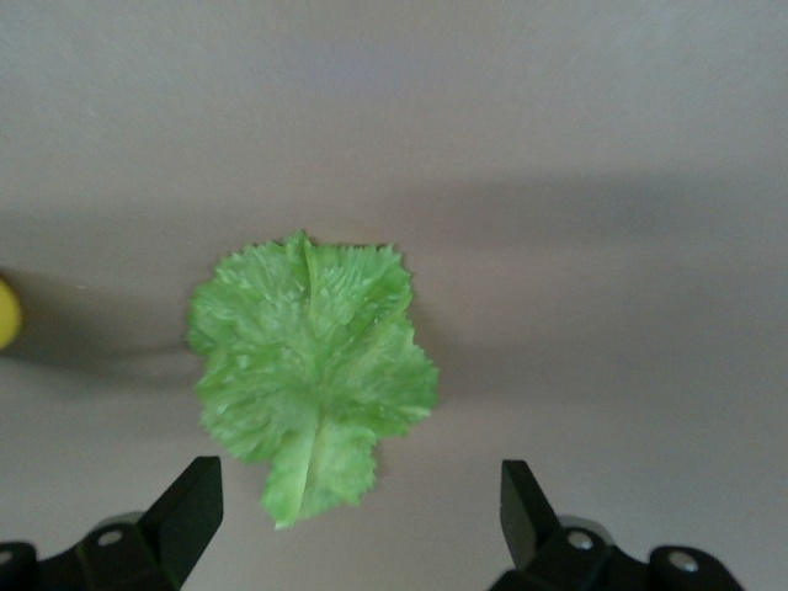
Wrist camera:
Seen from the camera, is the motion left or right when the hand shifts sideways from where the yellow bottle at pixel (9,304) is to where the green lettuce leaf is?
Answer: right
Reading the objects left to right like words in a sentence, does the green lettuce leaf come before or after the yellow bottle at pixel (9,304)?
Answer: after
